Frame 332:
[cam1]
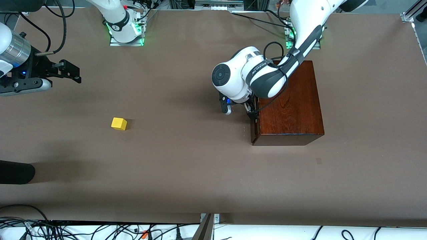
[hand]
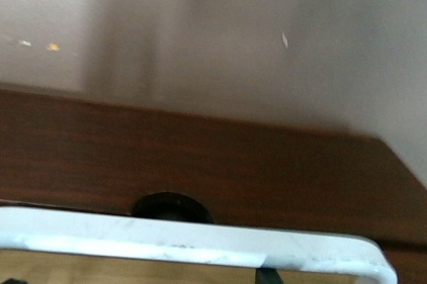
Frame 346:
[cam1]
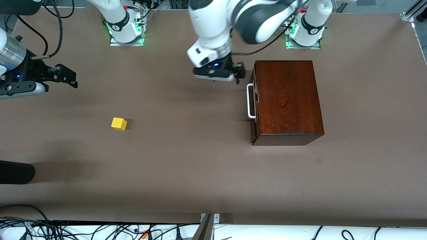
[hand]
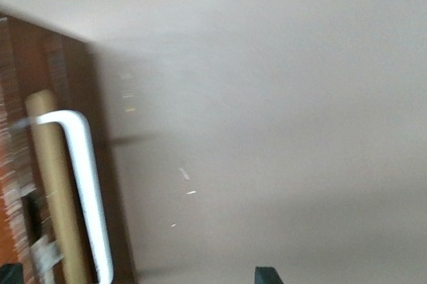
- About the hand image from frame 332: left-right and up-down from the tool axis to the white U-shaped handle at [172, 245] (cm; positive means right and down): +1.3, -2.5
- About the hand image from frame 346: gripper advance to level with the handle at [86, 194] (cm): 16.5
